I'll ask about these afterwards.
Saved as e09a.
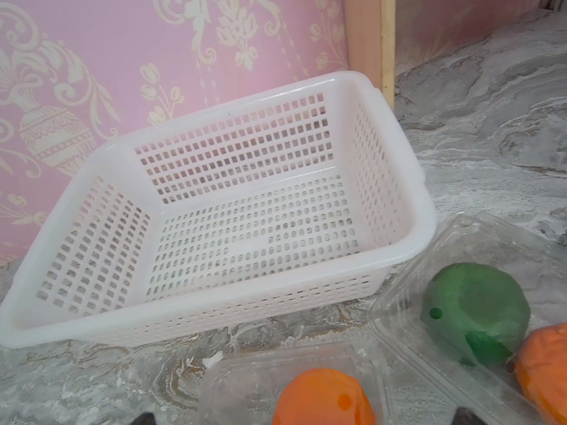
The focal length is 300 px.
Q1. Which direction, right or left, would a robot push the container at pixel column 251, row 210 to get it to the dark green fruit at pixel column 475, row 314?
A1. right

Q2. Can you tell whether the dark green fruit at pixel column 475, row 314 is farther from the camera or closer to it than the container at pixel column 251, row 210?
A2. closer

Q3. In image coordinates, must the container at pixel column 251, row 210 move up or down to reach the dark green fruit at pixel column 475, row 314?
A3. down

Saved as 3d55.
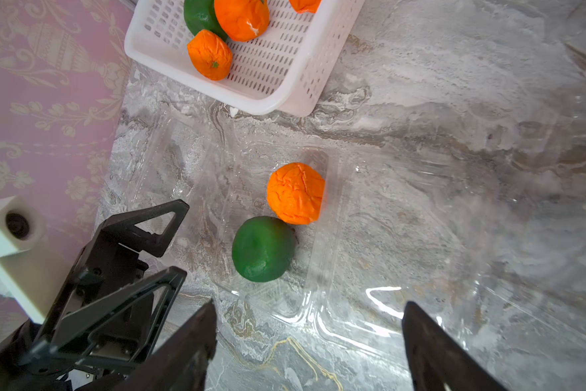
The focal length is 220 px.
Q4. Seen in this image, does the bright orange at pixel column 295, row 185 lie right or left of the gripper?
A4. left

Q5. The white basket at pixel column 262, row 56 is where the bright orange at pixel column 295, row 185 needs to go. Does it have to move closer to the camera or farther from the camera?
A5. farther

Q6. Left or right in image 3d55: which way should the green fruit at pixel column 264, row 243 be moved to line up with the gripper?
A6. right

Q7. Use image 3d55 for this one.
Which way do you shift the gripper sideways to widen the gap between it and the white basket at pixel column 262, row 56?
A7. right

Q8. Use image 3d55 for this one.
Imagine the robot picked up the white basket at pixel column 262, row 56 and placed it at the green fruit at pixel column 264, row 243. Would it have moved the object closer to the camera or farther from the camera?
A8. closer

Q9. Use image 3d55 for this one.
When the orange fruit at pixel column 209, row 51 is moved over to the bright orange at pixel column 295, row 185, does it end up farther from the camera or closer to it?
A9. closer

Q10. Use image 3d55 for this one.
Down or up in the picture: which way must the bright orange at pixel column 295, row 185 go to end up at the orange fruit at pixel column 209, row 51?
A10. up

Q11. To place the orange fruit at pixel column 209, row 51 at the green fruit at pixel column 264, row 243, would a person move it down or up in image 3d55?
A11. down

